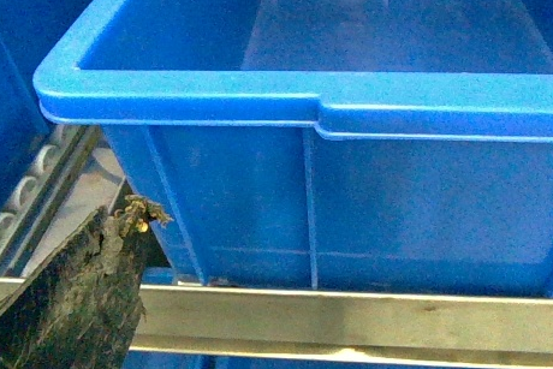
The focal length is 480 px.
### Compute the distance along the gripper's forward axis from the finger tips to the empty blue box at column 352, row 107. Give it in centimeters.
About 6.9 centimeters

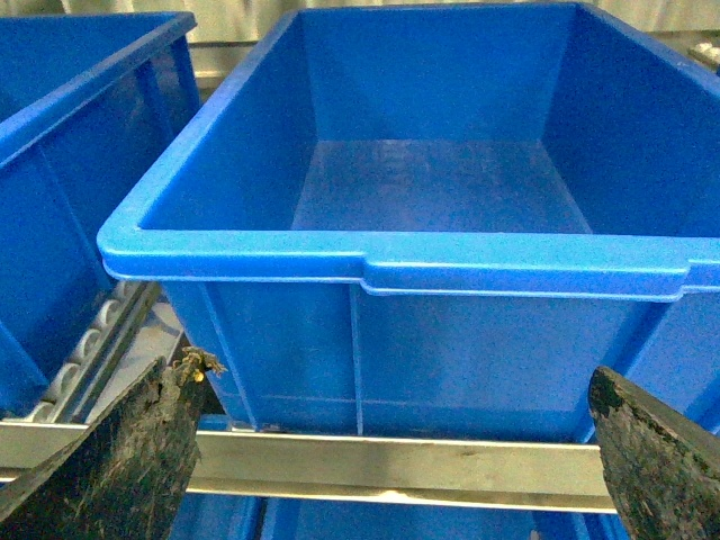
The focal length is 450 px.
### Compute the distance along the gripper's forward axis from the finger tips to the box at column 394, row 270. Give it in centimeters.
About 6.9 centimeters

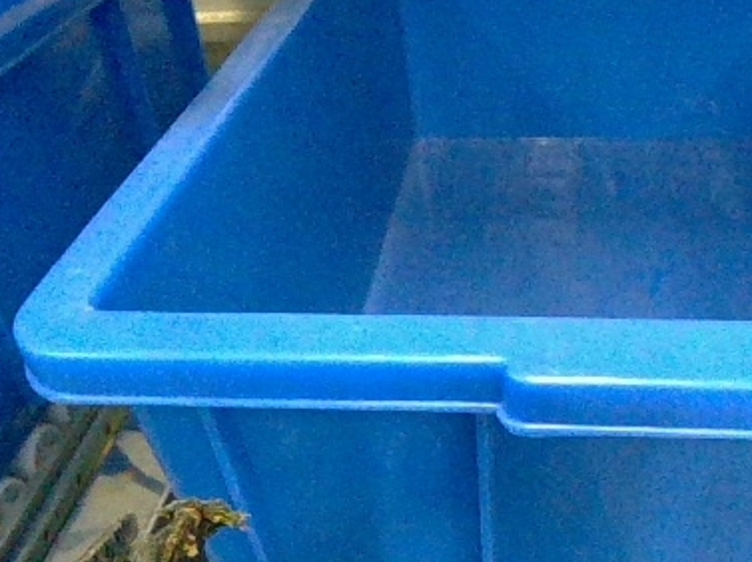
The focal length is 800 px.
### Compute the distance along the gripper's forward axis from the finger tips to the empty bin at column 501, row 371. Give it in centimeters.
About 6.7 centimeters

